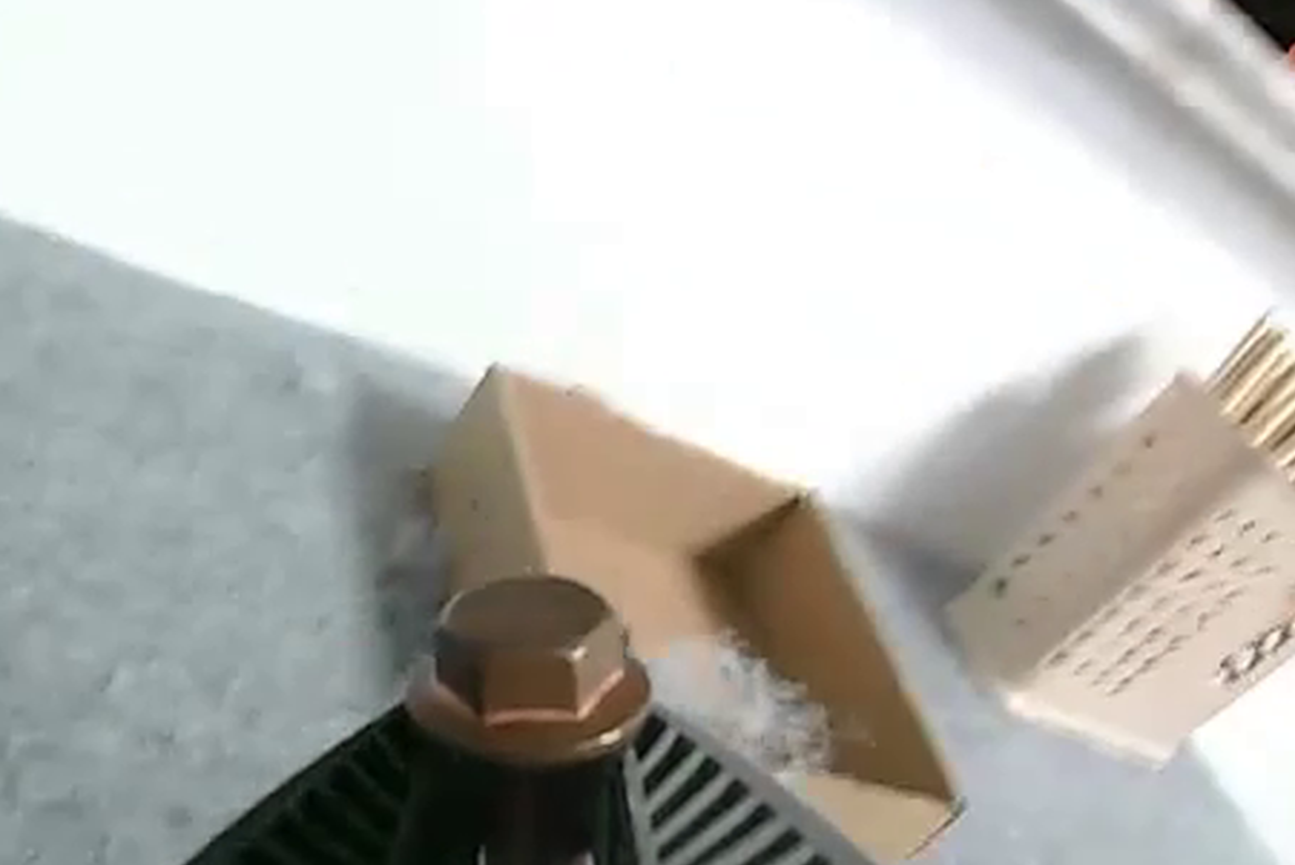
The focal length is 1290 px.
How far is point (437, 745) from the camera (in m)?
0.112
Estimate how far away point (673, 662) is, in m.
0.463
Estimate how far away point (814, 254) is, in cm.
52.5
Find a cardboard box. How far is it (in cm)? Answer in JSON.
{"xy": [702, 547], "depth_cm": 51.9}
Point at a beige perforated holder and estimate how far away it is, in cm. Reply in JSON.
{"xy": [1187, 564], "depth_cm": 55.1}
